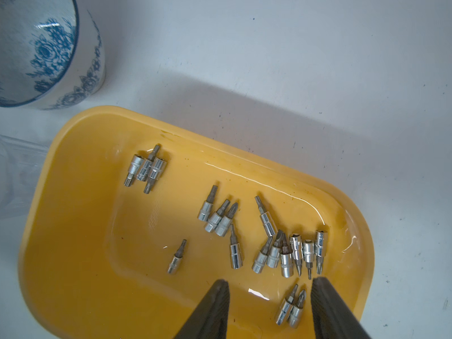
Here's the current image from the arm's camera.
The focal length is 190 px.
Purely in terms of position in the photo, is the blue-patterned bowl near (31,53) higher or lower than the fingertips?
higher
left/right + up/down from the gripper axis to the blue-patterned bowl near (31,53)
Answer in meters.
0.232 left, then 0.105 up
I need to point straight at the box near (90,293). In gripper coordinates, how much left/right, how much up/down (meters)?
0.155 left, then 0.083 down
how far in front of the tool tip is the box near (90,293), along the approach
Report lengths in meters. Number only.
0.048
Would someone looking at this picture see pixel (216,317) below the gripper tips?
yes
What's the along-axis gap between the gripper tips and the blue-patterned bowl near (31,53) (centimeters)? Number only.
16.2
